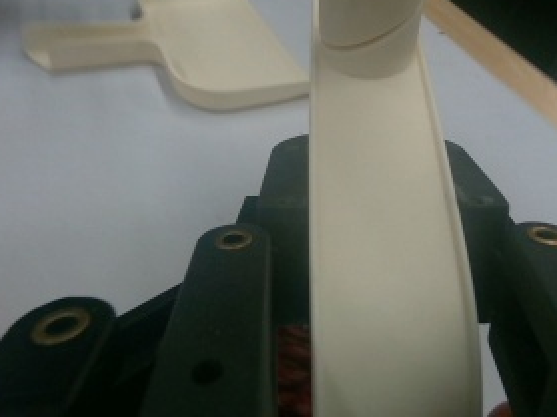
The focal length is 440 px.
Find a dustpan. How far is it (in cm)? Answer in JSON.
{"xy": [200, 32], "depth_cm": 36.1}
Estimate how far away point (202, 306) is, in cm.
5.9
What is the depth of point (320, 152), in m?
0.083
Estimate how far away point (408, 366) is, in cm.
6.3
